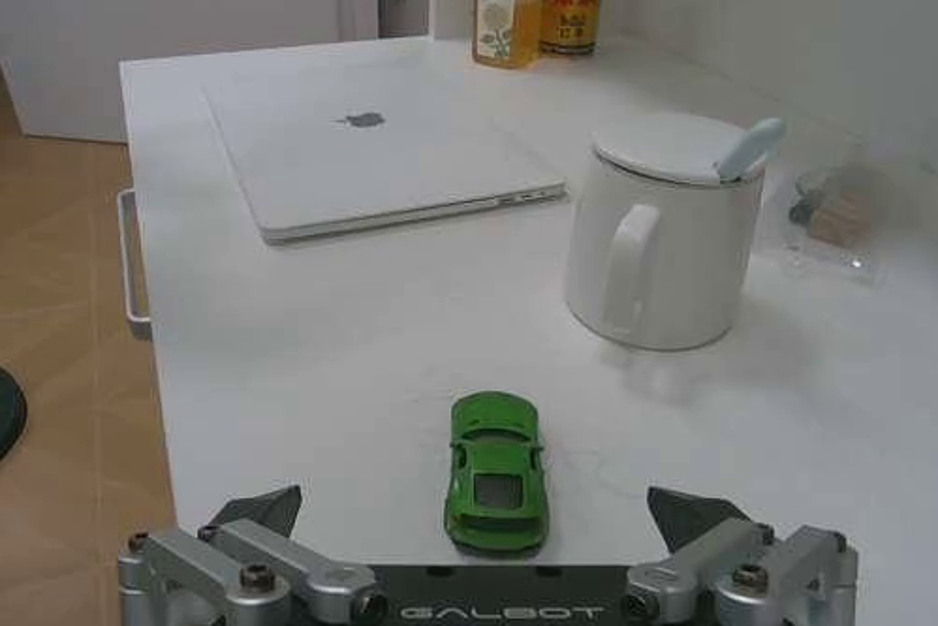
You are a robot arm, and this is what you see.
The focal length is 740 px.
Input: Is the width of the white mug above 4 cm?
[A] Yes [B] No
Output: A
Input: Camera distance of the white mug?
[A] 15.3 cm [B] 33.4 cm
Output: B
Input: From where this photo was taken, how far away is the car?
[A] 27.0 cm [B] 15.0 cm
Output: A
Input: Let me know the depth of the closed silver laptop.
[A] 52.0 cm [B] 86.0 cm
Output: A
